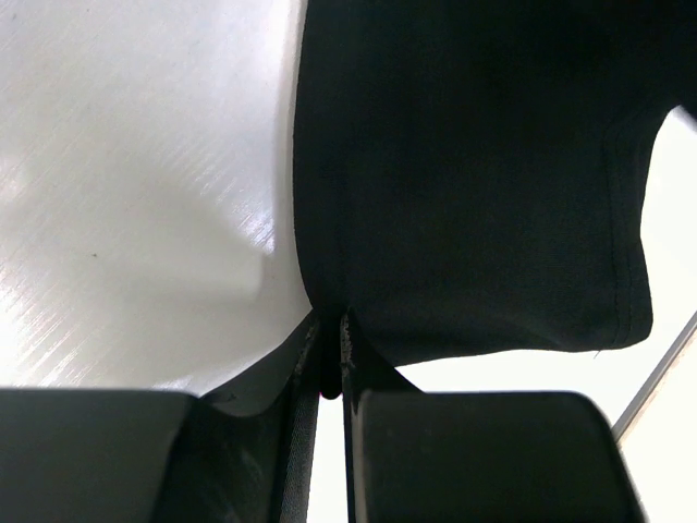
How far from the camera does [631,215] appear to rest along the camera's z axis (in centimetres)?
20.0

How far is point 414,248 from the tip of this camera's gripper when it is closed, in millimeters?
37

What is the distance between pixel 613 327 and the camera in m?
0.195

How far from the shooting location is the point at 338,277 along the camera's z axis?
140 mm

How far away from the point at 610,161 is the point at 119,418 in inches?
8.38

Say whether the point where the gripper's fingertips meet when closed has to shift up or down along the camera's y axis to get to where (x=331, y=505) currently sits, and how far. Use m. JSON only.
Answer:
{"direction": "down", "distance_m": 0.089}

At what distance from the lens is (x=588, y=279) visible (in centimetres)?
19.3

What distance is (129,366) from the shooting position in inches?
4.81

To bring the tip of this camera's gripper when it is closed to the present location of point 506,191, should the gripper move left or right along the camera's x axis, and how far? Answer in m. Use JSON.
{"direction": "right", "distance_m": 0.068}

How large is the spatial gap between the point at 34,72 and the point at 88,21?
0.016m

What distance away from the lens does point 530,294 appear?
0.180 metres

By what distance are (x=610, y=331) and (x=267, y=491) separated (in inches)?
7.37

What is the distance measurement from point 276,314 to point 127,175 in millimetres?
61

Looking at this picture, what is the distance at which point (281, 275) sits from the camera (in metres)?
0.137

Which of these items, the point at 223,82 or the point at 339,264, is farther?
the point at 339,264

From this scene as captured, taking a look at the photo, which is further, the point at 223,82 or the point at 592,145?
the point at 592,145

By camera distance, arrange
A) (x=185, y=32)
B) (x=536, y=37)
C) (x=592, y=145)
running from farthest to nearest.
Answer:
(x=592, y=145) > (x=536, y=37) > (x=185, y=32)

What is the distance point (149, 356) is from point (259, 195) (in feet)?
0.187

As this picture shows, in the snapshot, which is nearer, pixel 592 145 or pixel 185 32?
pixel 185 32

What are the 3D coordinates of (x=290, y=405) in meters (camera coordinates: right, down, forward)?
(-0.010, 0.024, 0.072)

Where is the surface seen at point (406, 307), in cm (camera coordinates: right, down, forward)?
(2.1, 1.5, 15.5)

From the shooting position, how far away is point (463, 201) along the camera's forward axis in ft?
0.516

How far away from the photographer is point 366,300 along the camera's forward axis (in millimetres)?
147

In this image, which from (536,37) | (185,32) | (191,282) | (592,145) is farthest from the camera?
(592,145)

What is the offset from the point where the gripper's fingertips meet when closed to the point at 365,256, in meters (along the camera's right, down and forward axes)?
(0.012, -0.020, -0.007)

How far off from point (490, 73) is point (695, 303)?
1.001 ft

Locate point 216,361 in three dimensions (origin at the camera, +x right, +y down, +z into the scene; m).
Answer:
(-0.042, 0.030, 0.136)
